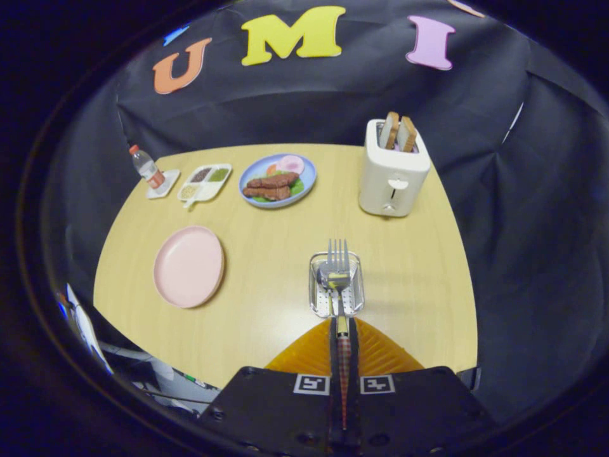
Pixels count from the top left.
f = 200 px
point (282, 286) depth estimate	37.2 cm
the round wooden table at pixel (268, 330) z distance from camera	31.8 cm
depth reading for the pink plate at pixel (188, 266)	41.2 cm
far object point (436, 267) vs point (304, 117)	Point (304, 117)
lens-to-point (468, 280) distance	31.0 cm
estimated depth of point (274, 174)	53.8 cm
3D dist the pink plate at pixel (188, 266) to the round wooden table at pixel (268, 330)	24.6 cm
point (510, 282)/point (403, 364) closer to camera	Point (403, 364)
